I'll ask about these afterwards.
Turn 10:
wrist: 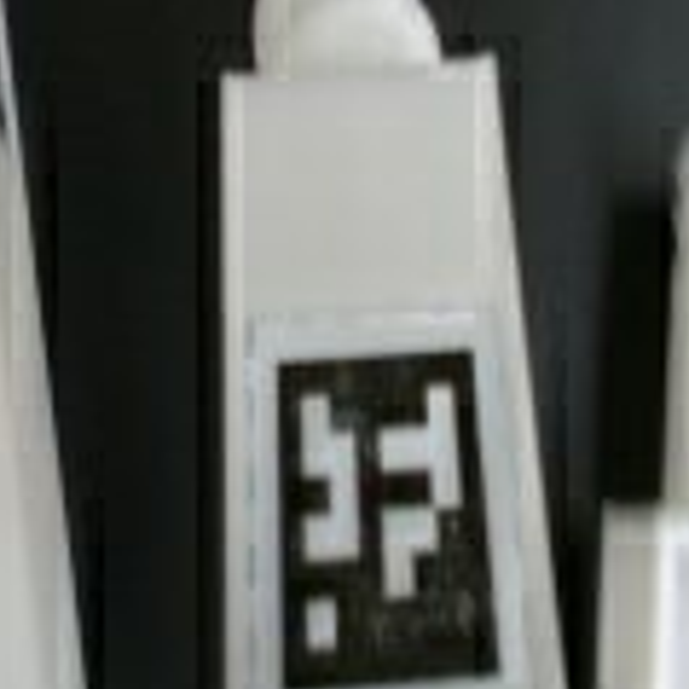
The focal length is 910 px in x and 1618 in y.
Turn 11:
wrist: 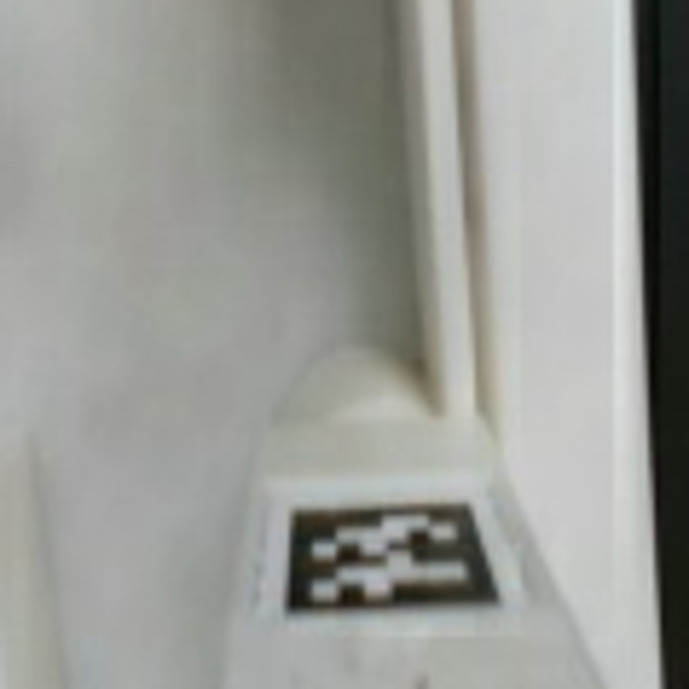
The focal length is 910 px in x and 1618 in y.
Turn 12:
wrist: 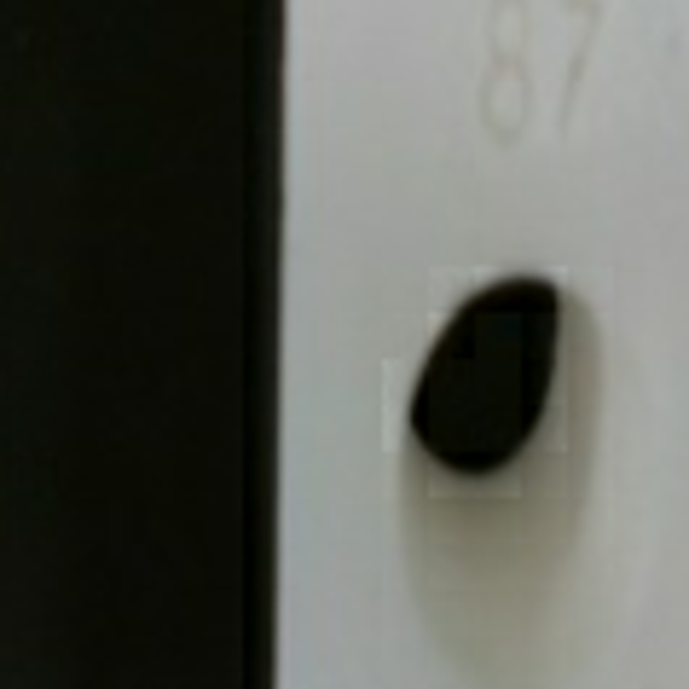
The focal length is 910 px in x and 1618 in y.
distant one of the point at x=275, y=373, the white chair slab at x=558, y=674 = point at x=275, y=373
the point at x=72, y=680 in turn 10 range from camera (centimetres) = 18.4
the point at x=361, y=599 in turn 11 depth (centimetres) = 7.9
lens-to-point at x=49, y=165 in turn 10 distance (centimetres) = 19.7
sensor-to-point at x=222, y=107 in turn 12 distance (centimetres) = 8.5
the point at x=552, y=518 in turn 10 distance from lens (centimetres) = 20.0
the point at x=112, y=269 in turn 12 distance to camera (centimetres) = 8.7
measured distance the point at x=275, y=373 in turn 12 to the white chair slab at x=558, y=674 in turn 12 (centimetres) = 3.7
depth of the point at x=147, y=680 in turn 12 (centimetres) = 9.1
